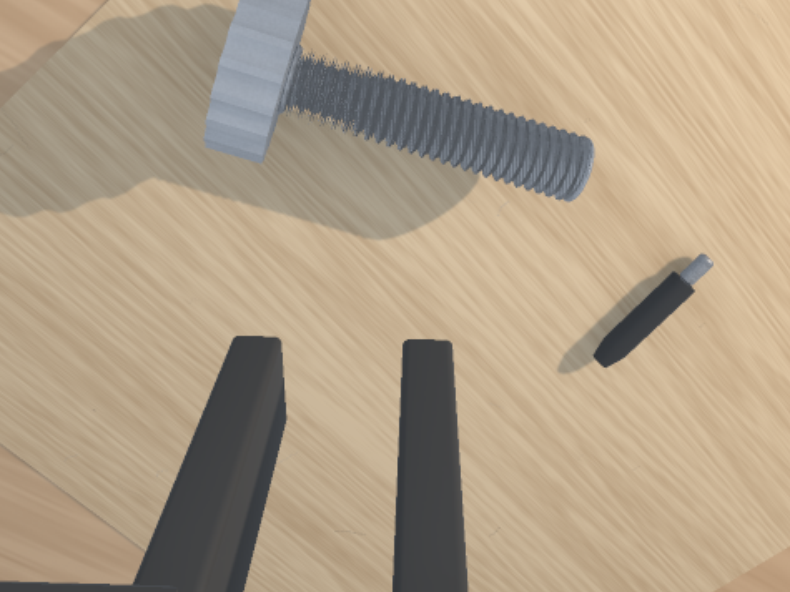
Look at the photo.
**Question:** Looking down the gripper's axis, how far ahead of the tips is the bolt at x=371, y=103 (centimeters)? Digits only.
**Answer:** 10.5

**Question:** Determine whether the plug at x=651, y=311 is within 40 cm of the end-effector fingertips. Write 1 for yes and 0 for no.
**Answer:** 1

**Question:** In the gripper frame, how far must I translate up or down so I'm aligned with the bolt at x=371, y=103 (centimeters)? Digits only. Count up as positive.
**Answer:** +1.0

